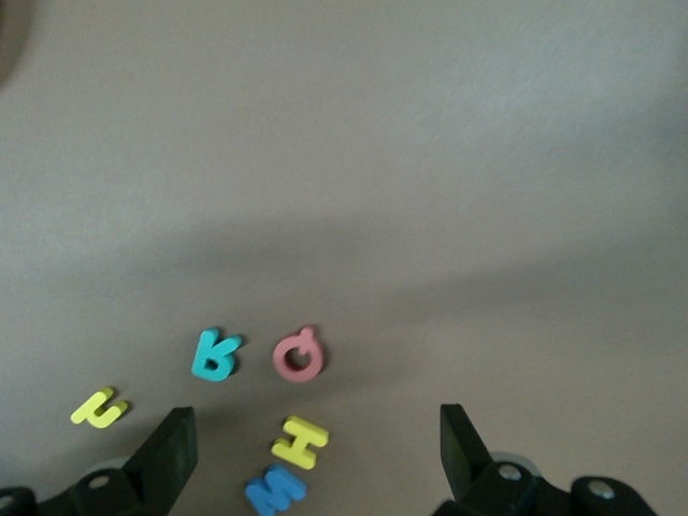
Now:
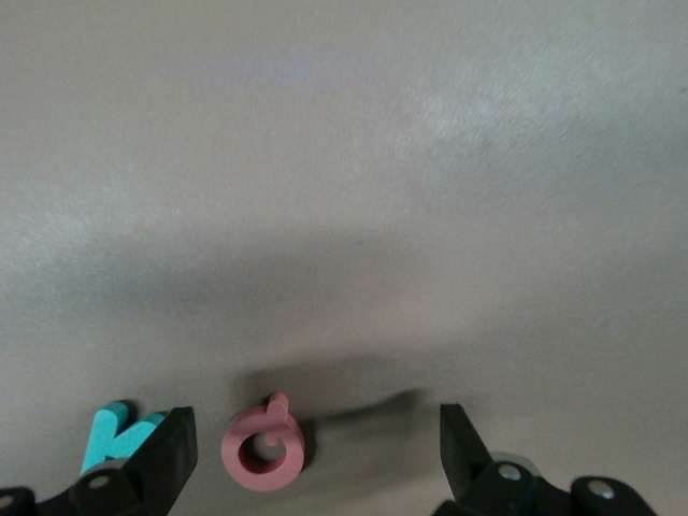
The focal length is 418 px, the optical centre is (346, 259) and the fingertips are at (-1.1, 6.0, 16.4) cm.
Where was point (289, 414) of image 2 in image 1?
[313, 337]
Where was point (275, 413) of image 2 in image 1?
[305, 335]
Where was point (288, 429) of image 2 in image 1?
[313, 345]
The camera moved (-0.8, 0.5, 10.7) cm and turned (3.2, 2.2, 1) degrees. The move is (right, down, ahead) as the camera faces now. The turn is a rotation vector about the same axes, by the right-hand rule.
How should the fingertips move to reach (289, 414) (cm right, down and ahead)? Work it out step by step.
Same point in image 1: (313, 337)
Lens distortion: small
With the camera's turn undone = (313, 337) rotated by (-3.2, -2.2, -1) degrees = (298, 362)
Disparity in y = 362 − 414 = -52 px
Pixels from centre = 362 − 259 = 103 px
Depth = (focal length × move down − pixels from centre × move ahead) ÷ disparity = (418 × 0.5 − 103 × 10.7) ÷ (-52) = (209 − 1102.1) ÷ (-52) = -893.1 ÷ (-52) = 17.2 cm
Right of the camera = (x − centre x) × depth ÷ focal length = (289 − 346) × 17.2 ÷ 418 = -2.3 cm
Down from the camera = (y − centre y) × depth ÷ focal length = (414 − 259) × 17.2 ÷ 418 = 6.4 cm
From the fingertips = (right, down, depth) − fingertips = (-2.3, 6.4, 17.2) − (-1.1, 6.0, 16.4) = (-1.2, 0.4, 0.8) cm
Would the fingertips close on that exact spot? maybe
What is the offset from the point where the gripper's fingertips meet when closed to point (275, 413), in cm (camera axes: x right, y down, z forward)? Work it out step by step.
Same point in image 1: (305, 335)
Lens distortion: small
With the camera's turn undone = (305, 335) rotated by (-3.2, -2.2, -1) degrees = (290, 361)
Disparity in y = 361 − 413 = -52 px
Pixels from centre = 361 − 259 = 102 px
Depth = (focal length × move down − pixels from centre × move ahead) ÷ disparity = (418 × 0.5 − 102 × 10.7) ÷ (-52) = (209 − 1091.4) ÷ (-52) = -882.4 ÷ (-52) = 17.0 cm
Right of the camera = (x − centre x) × depth ÷ focal length = (275 − 346) × 17.0 ÷ 418 = -2.9 cm
Down from the camera = (y − centre y) × depth ÷ focal length = (413 − 259) × 17.0 ÷ 418 = 6.3 cm
From the fingertips = (right, down, depth) − fingertips = (-2.9, 6.3, 17.0) − (-1.1, 6.0, 16.4) = (-1.8, 0.3, 0.6) cm
Would the fingertips close on that exact spot? maybe
